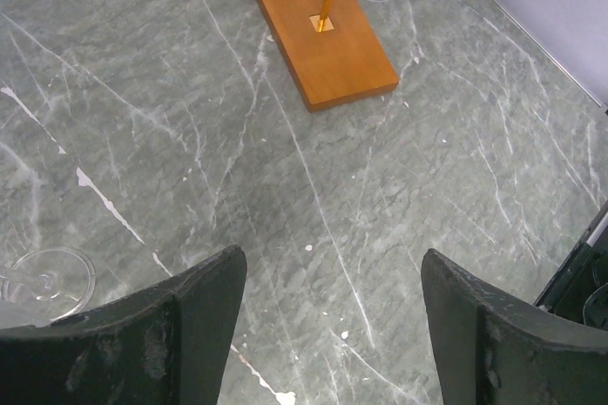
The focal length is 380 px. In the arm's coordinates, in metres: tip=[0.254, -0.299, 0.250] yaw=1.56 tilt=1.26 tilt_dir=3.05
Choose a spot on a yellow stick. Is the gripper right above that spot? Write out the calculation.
Yellow stick: at (322, 16)
Where the gripper would land: (283, 314)
Error right in the picture ≈ 0.018 m
Error up in the picture ≈ 0.347 m
Picture right, in the arm's axes = (cos(yaw), sin(yaw)) = (cos(1.56), sin(1.56)) = (0.011, 1.000)
Picture up, in the arm's axes = (-sin(yaw), cos(yaw)) = (-1.000, 0.011)
Move = error right × picture right + error up × picture up = 0.018 × (0.011, 1.000) + 0.347 × (-1.000, 0.011) = (-0.347, 0.022) m
New position = tip + move = (0.254, -0.299) + (-0.347, 0.022) = (-0.093, -0.277) m
Distance to move = √((-0.347)² + 0.022²) = 0.348 m
Lined up (within 0.02 m)? 0.348 ≥ 0.02, so no
